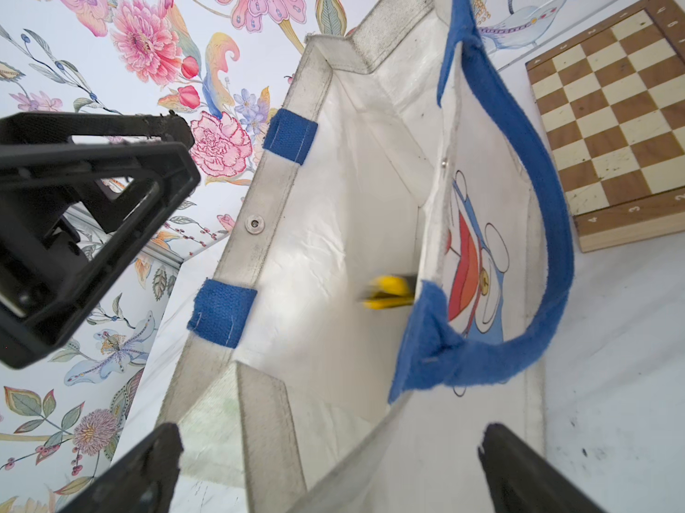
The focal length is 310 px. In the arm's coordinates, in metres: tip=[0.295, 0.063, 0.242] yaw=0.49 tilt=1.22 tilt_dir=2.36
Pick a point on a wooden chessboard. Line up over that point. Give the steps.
Wooden chessboard: pixel (665, 137)
Going straight down, the gripper lands at: (517, 492)
Gap right in the image ≈ 0.189 m
Gap up in the image ≈ 0.213 m
Image right, in the arm's axes = (cos(yaw), sin(yaw)) = (cos(0.49), sin(0.49)) = (0.882, 0.471)
Image up, in the arm's axes = (-sin(yaw), cos(yaw)) = (-0.471, 0.882)
Move = gap right × image right + gap up × image up = 0.189 × (0.882, 0.471) + 0.213 × (-0.471, 0.882) = (0.066, 0.277) m
New position = tip + move = (0.295, 0.063) + (0.066, 0.277) = (0.361, 0.340) m
Length of the move = √(0.066² + 0.277²) = 0.285 m
Lined up already (within 0.02 m)? 0.285 ≥ 0.02, so no
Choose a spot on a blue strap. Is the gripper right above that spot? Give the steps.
Blue strap: pixel (291, 130)
Going straight down, the gripper lands at: (517, 492)
Gap right in the image ≈ -0.051 m
Gap up in the image ≈ 0.225 m
Image right, in the arm's axes = (cos(yaw), sin(yaw)) = (cos(0.49), sin(0.49)) = (0.882, 0.471)
Image up, in the arm's axes = (-sin(yaw), cos(yaw)) = (-0.471, 0.882)
Move = gap right × image right + gap up × image up = -0.051 × (0.882, 0.471) + 0.225 × (-0.471, 0.882) = (-0.151, 0.174) m
New position = tip + move = (0.295, 0.063) + (-0.151, 0.174) = (0.144, 0.237) m
Length of the move = √((-0.151)² + 0.174²) = 0.230 m
Lined up (within 0.02 m)? 0.230 ≥ 0.02, so no
